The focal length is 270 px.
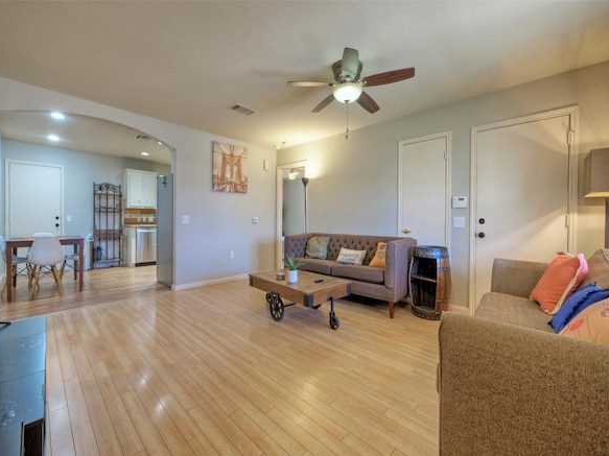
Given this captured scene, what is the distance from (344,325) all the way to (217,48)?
293cm

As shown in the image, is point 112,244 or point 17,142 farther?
point 112,244

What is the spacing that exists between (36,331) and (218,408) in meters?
1.19

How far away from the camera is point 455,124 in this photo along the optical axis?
134 inches

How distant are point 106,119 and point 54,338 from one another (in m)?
2.70

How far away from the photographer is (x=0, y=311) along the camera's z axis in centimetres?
298

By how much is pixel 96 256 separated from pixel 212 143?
4.12 meters

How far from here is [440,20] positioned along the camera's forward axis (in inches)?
78.9

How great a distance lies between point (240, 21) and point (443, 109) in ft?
8.93

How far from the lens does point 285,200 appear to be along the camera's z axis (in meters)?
7.68

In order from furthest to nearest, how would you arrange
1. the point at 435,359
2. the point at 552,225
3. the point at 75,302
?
the point at 75,302 > the point at 552,225 > the point at 435,359

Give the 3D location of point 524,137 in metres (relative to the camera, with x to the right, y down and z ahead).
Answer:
(2.37, -0.98, 2.98)

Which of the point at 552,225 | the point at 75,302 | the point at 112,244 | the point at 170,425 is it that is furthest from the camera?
the point at 112,244

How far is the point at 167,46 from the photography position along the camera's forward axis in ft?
7.36

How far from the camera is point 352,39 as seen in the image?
2.18m

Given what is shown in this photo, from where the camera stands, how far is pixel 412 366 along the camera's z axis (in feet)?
6.88

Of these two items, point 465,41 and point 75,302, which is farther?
point 75,302

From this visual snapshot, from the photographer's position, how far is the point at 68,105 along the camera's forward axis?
3.08 m

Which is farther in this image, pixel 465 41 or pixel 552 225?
pixel 552 225

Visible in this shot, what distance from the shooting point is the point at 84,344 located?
7.52 feet

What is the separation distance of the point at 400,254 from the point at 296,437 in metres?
2.33

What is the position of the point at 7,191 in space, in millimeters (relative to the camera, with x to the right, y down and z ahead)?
(-5737, -707, 4874)

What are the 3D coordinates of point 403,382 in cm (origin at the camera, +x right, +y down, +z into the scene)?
(69, 108, 189)
